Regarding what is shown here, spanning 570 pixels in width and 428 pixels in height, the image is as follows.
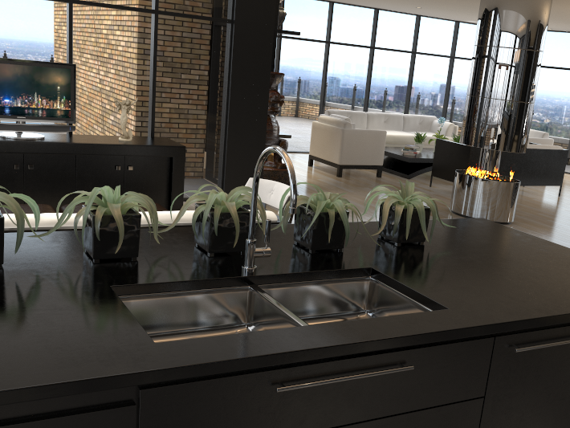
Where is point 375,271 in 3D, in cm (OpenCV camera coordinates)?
(31, 20, 241)

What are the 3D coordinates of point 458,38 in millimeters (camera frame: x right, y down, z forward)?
(3546, -3560, 14473)

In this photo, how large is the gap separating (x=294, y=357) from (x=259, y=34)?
22.7 ft

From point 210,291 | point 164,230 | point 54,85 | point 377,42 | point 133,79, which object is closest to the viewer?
point 210,291

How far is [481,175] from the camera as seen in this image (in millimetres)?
8662

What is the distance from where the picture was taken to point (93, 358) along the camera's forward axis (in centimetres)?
155

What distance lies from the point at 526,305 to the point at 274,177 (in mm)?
7158

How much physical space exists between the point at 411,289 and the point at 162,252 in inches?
32.8

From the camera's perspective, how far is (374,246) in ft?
8.87

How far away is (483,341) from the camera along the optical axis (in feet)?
6.44

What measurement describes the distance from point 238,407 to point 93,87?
6501 mm

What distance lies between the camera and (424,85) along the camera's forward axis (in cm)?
1436

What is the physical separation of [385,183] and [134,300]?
29.6 ft

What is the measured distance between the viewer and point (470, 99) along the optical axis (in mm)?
8650

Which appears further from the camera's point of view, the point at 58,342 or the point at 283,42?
the point at 283,42

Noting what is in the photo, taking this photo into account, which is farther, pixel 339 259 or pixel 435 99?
pixel 435 99

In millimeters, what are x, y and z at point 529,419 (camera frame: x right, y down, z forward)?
(766, 644, 2143)

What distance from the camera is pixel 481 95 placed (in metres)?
8.49

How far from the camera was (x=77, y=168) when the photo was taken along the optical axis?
7.03 m

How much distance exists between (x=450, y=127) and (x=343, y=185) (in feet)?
14.2

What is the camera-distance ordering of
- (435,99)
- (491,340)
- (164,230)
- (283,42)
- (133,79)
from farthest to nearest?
(435,99)
(283,42)
(133,79)
(164,230)
(491,340)

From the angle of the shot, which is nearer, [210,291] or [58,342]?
[58,342]

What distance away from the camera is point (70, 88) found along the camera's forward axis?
23.1ft
